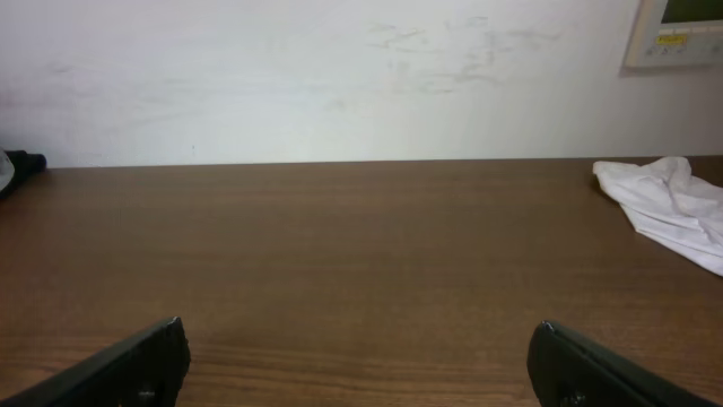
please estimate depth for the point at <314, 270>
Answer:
382mm.
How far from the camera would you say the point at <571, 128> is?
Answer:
590mm.
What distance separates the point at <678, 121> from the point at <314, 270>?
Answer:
615mm.
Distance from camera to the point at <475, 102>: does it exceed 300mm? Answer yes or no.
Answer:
Yes.
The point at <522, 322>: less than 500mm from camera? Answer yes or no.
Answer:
Yes.
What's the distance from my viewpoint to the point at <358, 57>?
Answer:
557mm.
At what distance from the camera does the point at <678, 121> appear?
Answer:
573mm.
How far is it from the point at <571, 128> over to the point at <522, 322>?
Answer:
414mm.
